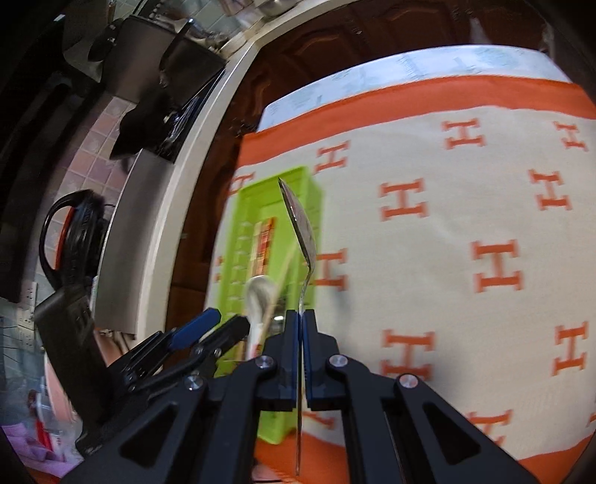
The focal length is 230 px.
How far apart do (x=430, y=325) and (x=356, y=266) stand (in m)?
0.093

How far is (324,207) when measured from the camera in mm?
266

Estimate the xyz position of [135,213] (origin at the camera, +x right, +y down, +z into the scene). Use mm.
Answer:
(-307, -80, 344)

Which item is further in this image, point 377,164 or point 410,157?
point 377,164

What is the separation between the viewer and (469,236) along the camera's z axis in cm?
16.1

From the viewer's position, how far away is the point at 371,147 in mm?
246

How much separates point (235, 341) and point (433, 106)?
340 millimetres

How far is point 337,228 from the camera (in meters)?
0.248

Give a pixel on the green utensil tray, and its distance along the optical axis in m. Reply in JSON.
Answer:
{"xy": [247, 231], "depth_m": 0.307}

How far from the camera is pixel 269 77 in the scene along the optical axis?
0.602 m

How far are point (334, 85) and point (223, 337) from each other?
0.436 m

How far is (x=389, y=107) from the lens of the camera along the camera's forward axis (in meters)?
0.243

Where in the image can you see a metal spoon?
[300, 223]

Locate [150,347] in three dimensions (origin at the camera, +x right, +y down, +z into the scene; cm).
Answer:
(-13.2, 8.1, 15.9)

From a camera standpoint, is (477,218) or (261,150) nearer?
(477,218)

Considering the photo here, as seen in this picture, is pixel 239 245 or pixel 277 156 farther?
pixel 277 156

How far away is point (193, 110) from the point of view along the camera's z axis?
523 mm

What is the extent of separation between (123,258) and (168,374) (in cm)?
32.3

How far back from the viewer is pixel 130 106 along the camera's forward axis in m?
0.631
